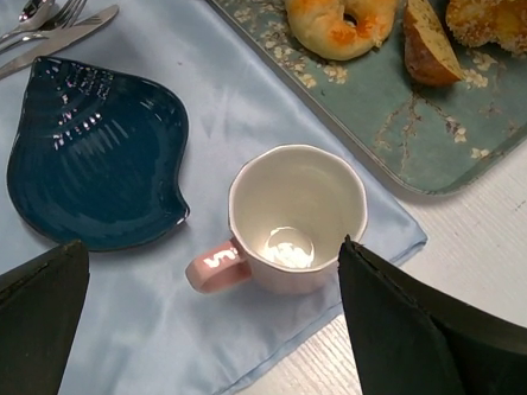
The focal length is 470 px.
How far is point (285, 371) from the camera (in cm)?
34.4
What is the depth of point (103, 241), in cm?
36.4
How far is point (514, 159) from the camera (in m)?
0.399
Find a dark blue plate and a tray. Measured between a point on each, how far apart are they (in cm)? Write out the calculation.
Dark blue plate: pixel (102, 134), depth ~ 41.1 cm
Tray: pixel (435, 139), depth ~ 40.8 cm
Gap in the image plane ~ 29.3 cm
Depth gap = 41.1 - 40.8 = 0.3 cm
Straight-line distance = sqrt(gap in the image plane**2 + depth gap**2) = sqrt(29.3**2 + 0.3**2) = 29.3 cm
